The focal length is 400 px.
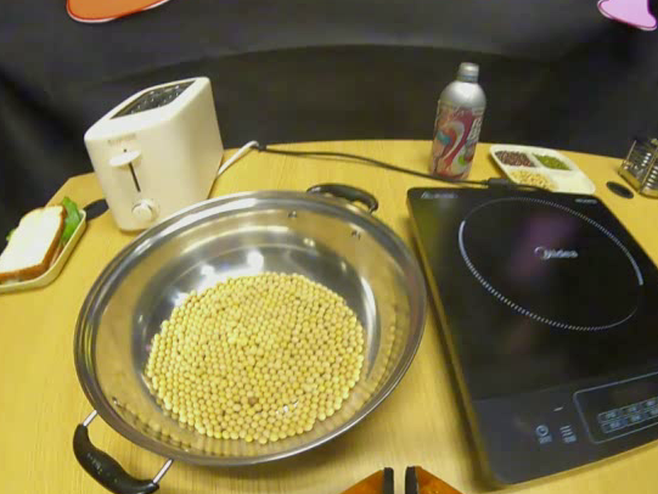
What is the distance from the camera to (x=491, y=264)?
296mm

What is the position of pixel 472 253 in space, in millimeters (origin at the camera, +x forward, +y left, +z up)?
(309, -119, -4)

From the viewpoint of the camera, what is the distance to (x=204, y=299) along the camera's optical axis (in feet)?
1.144

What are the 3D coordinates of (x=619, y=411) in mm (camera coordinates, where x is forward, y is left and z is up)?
(173, -181, -113)

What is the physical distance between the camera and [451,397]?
252mm

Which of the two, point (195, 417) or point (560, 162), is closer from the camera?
point (195, 417)

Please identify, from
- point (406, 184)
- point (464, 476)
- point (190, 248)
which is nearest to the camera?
point (464, 476)

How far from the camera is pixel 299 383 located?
0.274m

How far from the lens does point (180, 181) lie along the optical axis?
44.4 centimetres

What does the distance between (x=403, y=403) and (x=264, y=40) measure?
68.9 centimetres

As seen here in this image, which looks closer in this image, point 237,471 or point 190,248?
point 237,471

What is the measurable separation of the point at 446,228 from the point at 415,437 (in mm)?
207

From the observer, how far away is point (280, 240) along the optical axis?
14.90 inches

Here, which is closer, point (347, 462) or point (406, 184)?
point (347, 462)

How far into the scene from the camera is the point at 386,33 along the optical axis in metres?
0.626

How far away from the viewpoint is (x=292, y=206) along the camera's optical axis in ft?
1.193

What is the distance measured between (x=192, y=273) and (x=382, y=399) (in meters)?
0.246

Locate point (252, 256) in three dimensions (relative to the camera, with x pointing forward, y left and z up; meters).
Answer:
(0.377, 0.075, -0.008)

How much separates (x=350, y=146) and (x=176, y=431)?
56.0cm

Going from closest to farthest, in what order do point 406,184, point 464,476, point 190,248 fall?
point 464,476
point 190,248
point 406,184

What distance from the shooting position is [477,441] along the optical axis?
18.1 centimetres

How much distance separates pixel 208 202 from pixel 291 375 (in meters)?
0.199
